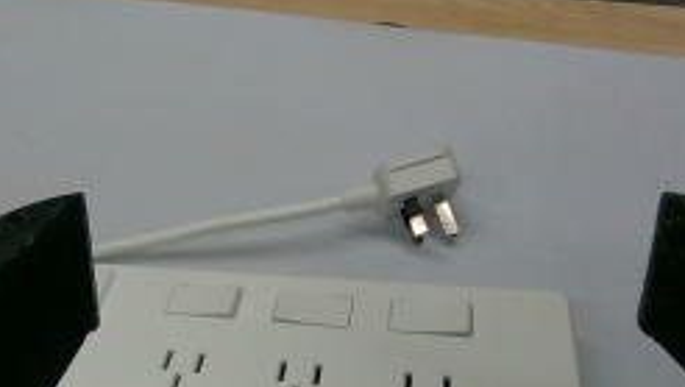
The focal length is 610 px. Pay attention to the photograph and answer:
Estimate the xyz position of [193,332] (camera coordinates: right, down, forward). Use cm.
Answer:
(-5.7, 5.3, 22.9)

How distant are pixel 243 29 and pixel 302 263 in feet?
0.74

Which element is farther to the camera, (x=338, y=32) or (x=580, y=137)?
(x=338, y=32)

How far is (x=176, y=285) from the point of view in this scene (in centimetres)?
24.5

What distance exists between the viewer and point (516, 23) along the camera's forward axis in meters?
0.44

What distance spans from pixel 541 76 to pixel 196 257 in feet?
0.73

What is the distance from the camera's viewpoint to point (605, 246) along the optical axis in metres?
0.27

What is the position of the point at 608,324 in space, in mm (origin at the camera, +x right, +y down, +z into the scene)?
(103, 51, 243)

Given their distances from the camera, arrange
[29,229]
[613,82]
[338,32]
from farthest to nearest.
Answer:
[338,32], [613,82], [29,229]

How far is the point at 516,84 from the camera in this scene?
1.162 ft

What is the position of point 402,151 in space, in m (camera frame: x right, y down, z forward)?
(0.031, -0.022, 0.324)

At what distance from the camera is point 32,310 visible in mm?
73

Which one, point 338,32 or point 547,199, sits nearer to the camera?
point 547,199

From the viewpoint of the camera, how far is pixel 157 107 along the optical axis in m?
0.38

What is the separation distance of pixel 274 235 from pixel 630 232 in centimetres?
16.1

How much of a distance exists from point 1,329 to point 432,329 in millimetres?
170

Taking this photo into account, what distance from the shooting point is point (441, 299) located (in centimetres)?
22.9

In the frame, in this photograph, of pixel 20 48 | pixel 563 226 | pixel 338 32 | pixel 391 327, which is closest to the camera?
pixel 391 327

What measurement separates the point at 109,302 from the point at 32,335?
181mm

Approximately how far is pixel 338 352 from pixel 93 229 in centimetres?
16.1

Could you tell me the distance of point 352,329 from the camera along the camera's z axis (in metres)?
0.22

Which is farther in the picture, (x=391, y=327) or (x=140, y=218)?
(x=140, y=218)

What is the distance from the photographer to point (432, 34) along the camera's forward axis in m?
0.40
